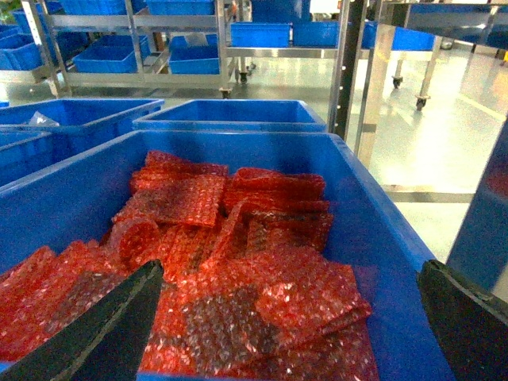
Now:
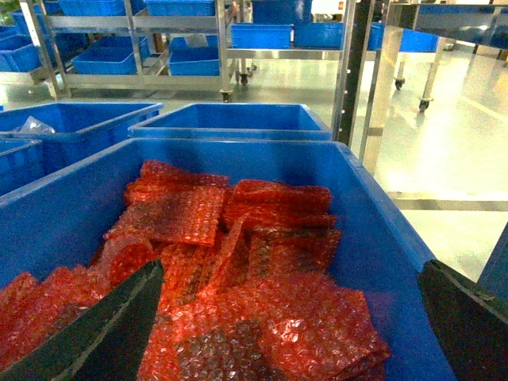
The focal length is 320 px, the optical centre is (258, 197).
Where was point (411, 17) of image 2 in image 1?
[403, 16]
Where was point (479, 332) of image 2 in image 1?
on the gripper
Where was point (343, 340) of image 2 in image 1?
[329, 299]
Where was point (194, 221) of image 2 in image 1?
[196, 204]
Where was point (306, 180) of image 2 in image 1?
[302, 168]
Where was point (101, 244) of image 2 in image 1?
[111, 225]
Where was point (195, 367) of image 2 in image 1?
[199, 322]
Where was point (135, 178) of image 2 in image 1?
[140, 167]
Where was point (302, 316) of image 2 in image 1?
[294, 280]
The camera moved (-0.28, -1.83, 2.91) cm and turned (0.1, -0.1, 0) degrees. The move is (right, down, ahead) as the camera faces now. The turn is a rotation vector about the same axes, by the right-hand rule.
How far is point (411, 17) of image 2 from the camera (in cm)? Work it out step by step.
Same point in image 1: (403, 16)
Lens distortion: small
Corrected for the turn = (403, 16) rotated by (-0.1, 0.1, 0) degrees = (404, 17)
Parallax in x = 404 − 411 = -7 px, too small to triangulate
Depth ≈ 56.9 cm
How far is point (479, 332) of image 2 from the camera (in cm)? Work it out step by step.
Same point in image 1: it moves with the camera, so can't triangulate
Depth ≈ 7.7 cm
